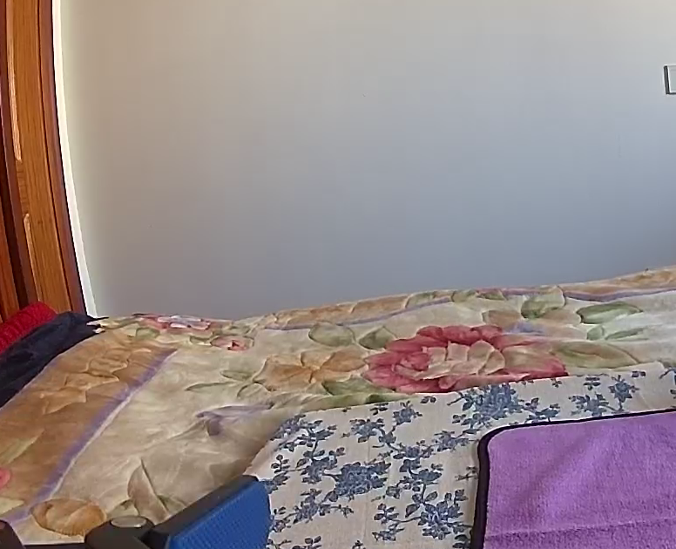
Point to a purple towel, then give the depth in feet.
(640, 495), 1.4 feet
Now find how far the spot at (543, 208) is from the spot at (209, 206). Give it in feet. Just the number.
3.3
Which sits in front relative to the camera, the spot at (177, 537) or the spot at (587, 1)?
spot at (177, 537)
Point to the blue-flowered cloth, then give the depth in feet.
(381, 485), 1.7 feet
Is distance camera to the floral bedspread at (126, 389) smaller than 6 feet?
yep
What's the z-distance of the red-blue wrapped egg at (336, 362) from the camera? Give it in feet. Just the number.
red-blue wrapped egg not found
